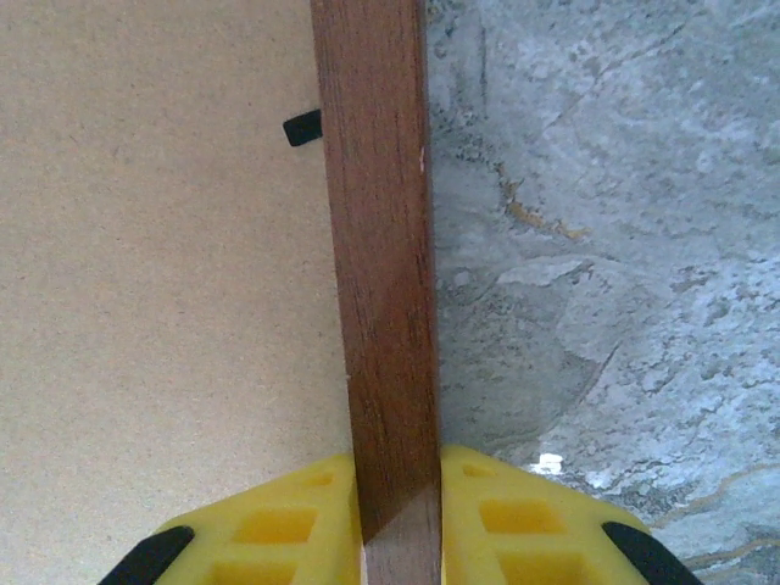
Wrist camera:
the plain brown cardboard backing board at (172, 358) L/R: left
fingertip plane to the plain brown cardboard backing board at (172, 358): 0.7 inches
